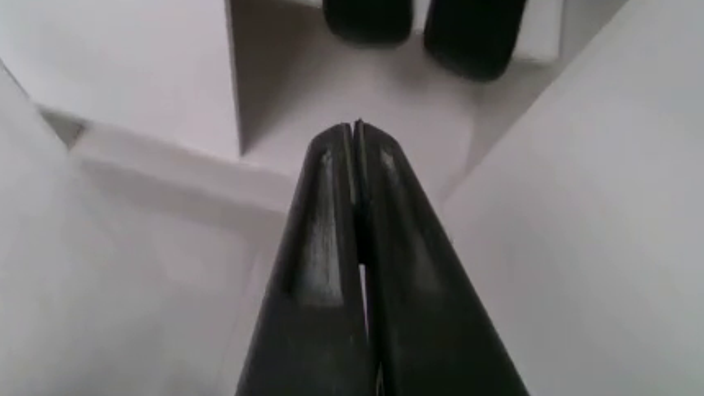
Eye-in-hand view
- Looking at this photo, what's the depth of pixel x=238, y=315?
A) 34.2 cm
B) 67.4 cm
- B) 67.4 cm
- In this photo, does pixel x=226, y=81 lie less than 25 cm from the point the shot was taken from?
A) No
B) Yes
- A) No
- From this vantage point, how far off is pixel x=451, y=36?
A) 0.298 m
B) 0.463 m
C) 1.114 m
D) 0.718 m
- B) 0.463 m
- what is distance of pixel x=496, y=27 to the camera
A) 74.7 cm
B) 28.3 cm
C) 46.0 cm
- C) 46.0 cm
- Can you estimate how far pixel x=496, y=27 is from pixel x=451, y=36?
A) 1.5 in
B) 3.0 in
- A) 1.5 in
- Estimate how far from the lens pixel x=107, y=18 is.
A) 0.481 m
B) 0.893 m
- A) 0.481 m
